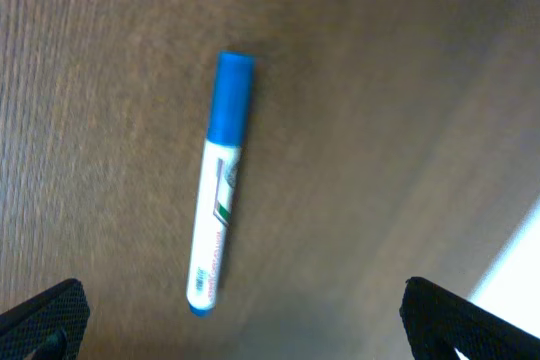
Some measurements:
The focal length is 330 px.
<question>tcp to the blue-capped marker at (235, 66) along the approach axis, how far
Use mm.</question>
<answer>It's 73 mm.</answer>
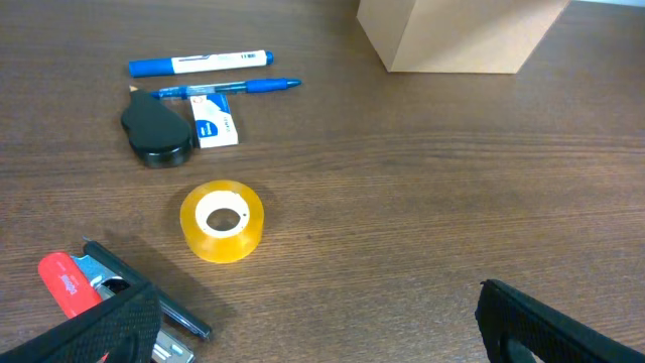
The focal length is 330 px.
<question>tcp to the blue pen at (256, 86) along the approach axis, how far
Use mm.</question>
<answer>It's 257 mm.</answer>
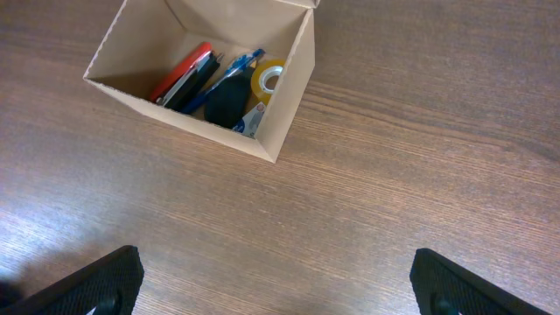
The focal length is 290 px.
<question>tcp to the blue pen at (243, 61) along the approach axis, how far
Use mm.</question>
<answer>It's 301 mm.</answer>
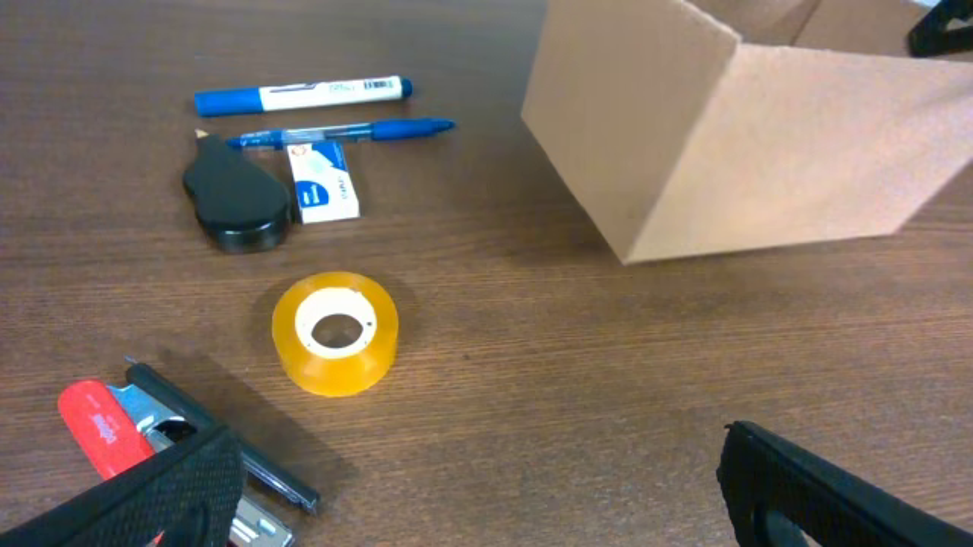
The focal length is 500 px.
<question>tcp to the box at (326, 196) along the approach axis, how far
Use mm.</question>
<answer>It's 188 mm.</answer>
